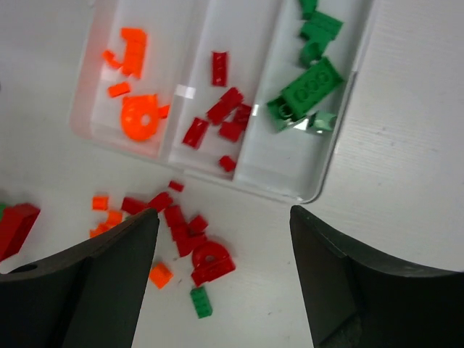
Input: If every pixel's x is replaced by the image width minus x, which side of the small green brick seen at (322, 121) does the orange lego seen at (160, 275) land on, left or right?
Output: right
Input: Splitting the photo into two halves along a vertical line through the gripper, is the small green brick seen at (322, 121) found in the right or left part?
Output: right
